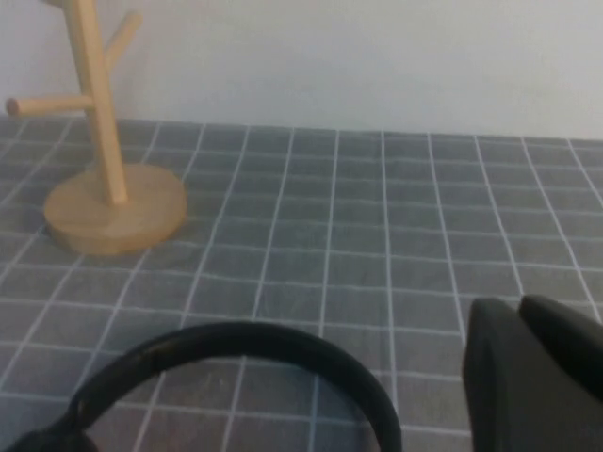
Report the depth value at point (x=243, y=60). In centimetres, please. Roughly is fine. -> Roughly 59 cm
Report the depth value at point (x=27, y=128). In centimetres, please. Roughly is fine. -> Roughly 64 cm
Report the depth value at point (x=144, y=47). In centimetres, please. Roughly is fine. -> Roughly 60 cm
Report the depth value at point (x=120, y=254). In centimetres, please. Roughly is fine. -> Roughly 46 cm
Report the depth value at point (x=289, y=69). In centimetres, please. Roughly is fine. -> Roughly 60 cm
